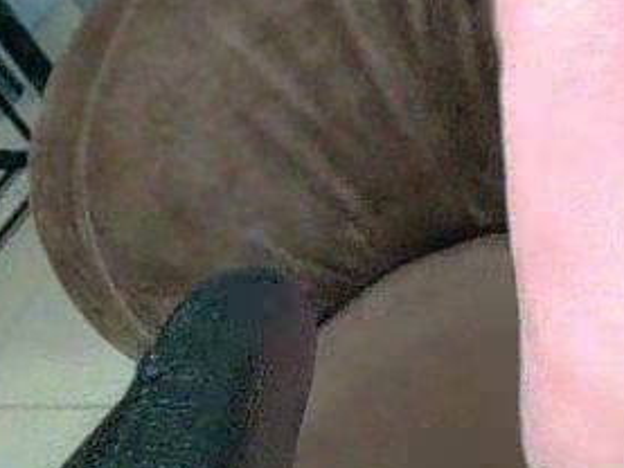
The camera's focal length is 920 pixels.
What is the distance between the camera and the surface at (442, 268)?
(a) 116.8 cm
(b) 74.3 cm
(b)
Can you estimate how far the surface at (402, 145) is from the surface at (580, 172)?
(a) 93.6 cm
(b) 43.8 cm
(b)
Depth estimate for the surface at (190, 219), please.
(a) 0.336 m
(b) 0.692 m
(b)
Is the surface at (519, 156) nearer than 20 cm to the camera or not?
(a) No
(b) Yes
(a)
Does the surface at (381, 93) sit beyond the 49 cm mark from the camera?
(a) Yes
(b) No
(a)
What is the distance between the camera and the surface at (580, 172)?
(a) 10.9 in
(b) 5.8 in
(a)
